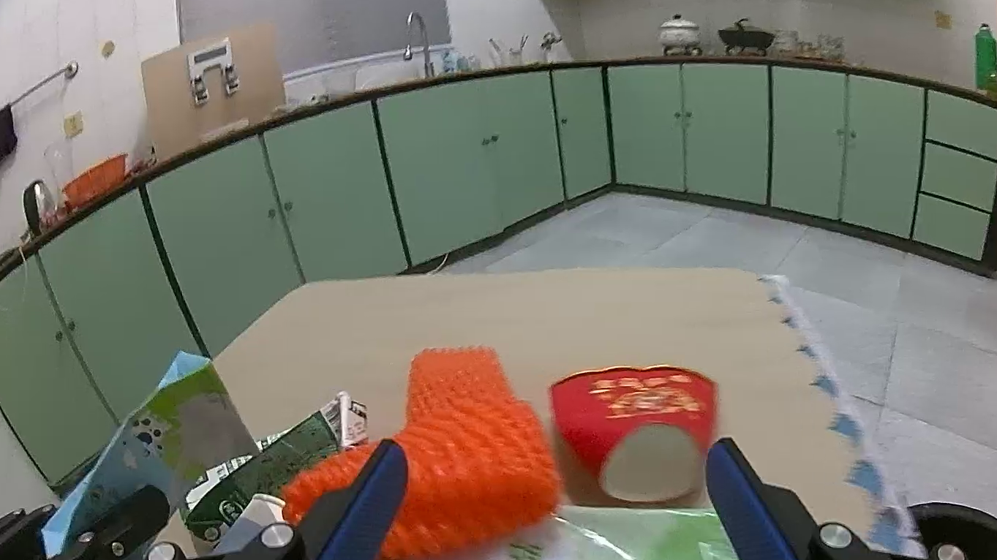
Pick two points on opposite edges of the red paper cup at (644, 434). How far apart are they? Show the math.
Real span ≈ 7.7 cm
Opposite edges: (559, 436), (715, 433)
Span in the image = sqrt((715 - 559)^2 + (436 - 433)^2) = 156 px
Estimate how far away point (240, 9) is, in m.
1.140
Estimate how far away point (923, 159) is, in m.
1.302
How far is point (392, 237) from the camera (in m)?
1.609
